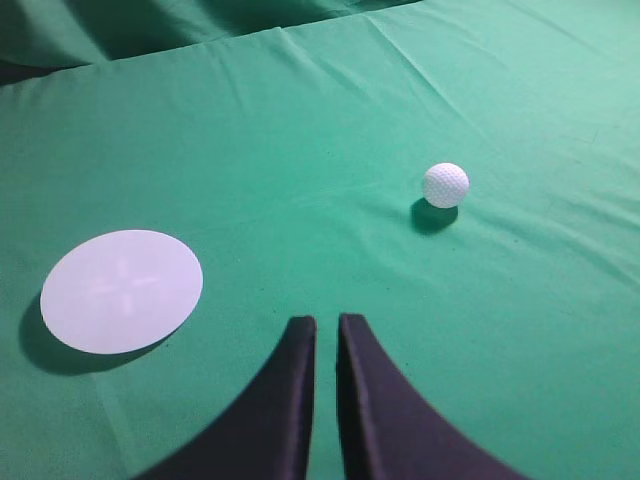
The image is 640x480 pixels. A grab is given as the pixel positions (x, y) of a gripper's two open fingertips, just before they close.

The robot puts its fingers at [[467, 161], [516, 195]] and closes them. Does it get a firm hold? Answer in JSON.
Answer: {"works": false, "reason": "misses"}

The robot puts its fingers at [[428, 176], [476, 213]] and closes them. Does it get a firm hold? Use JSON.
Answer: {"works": true}

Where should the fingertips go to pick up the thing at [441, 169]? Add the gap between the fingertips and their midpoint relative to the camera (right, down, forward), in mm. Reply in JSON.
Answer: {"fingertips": [[398, 190], [488, 196]], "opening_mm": 79, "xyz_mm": [111, -27, 445]}

